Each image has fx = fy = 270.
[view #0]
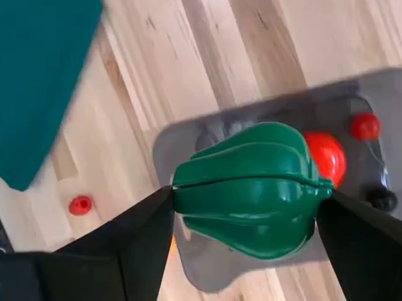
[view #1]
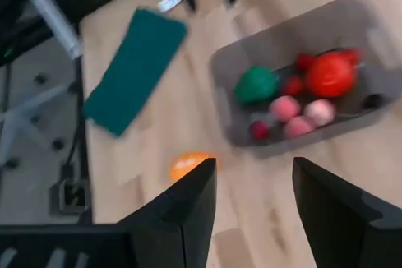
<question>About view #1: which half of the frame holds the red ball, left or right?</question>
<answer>right</answer>
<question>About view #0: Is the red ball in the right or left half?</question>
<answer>right</answer>
